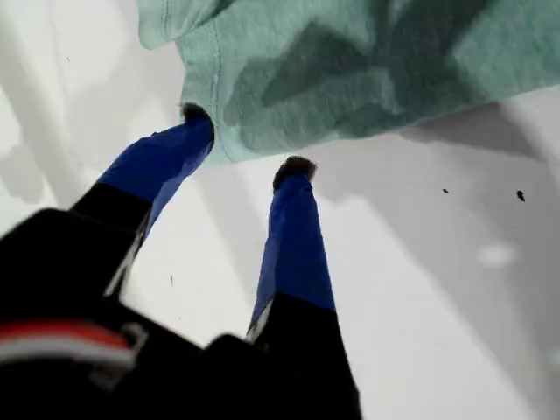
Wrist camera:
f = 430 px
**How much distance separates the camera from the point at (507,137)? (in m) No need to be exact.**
0.16

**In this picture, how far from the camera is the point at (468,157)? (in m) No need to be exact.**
0.17

